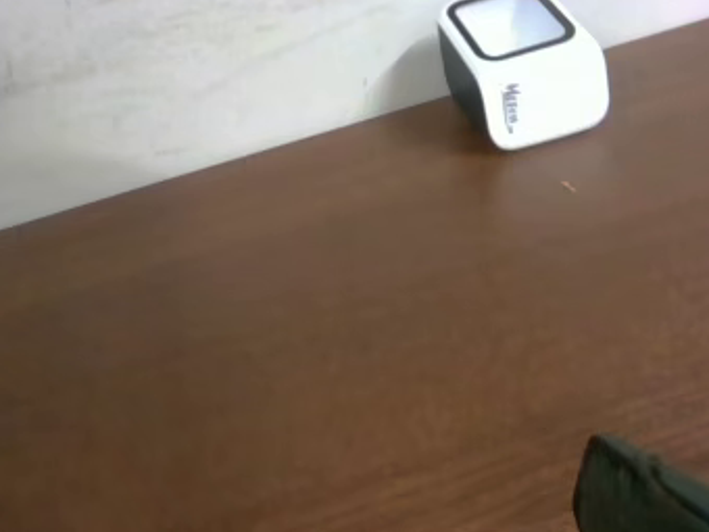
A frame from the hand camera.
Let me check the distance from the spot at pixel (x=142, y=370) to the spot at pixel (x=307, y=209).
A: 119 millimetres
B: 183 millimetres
B
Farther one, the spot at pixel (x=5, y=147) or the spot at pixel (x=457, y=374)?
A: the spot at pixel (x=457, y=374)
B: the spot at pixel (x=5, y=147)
B
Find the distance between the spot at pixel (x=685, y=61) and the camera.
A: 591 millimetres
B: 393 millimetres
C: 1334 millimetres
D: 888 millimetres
A
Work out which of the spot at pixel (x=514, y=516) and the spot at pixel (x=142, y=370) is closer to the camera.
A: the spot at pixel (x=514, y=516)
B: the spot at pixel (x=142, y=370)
A
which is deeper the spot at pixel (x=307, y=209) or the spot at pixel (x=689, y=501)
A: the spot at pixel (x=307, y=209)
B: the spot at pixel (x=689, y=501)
A
